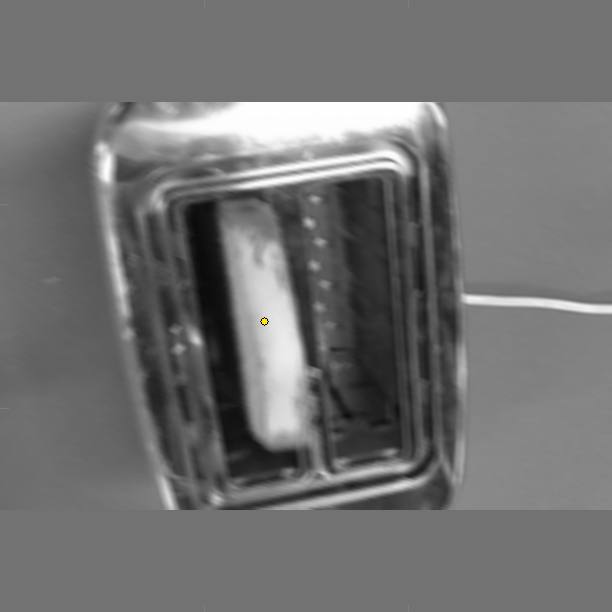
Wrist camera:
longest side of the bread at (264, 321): 11.2 cm
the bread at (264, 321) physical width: 2.9 cm
